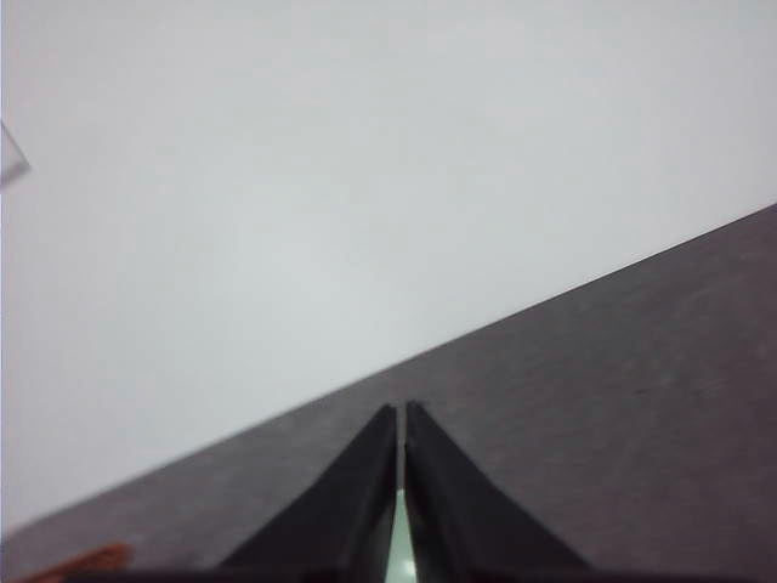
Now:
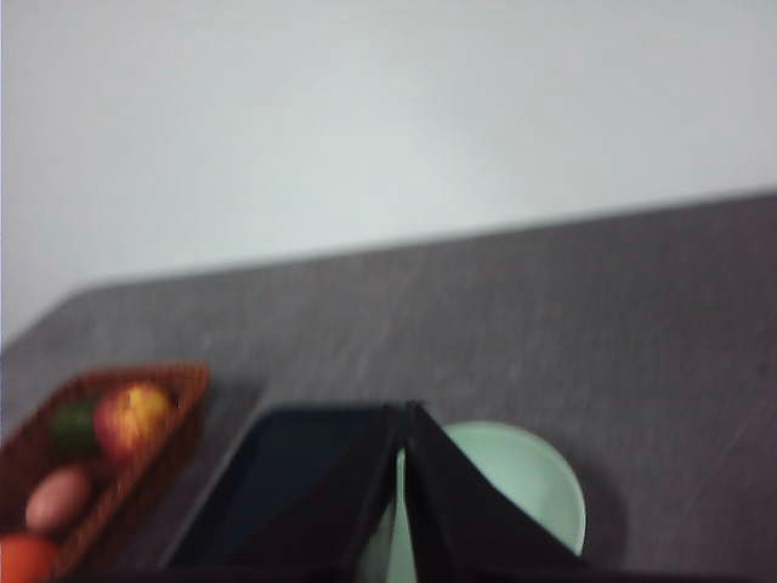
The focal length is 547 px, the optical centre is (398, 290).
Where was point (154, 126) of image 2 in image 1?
[75, 341]
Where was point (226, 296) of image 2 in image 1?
[157, 493]
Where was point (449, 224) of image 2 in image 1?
[366, 364]
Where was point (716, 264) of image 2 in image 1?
[589, 327]
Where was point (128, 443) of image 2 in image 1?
out of view
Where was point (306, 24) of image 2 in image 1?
[204, 221]
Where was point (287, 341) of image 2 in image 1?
[217, 511]
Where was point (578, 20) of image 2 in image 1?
[420, 171]
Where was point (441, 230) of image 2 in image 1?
[360, 372]
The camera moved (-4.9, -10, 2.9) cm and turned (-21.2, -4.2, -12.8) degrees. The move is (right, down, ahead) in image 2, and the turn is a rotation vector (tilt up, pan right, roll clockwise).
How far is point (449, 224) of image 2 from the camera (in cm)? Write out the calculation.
In image 1: (366, 364)
Lens distortion: small
Corrected for the turn = (366, 364) rotated by (21.2, 4.2, 12.8) degrees = (413, 156)
Disparity in y = 156 - 224 = -68 px
Pixels from centre = 156 - 290 = -134 px
Depth = (focal length · move down - pixels from centre · move ahead) / disparity = (547 · (-10) - (-134) · 2.9) / (-68) = (-5470 - (-388.6)) / (-68) = -5081.4 / (-68) = 74.7 cm
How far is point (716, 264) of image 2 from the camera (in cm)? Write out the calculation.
In image 1: (589, 327)
Lens distortion: small
Corrected for the turn = (589, 327) rotated by (21.2, 4.2, 12.8) degrees = (652, 169)
Disparity in y = 169 - 264 = -95 px
Pixels from centre = 169 - 290 = -121 px
Depth = (focal length · move down - pixels from centre · move ahead) / disparity = (547 · (-10) - (-121) · 2.9) / (-95) = (-5470 - (-350.9)) / (-95) = -5119.1 / (-95) = 53.9 cm
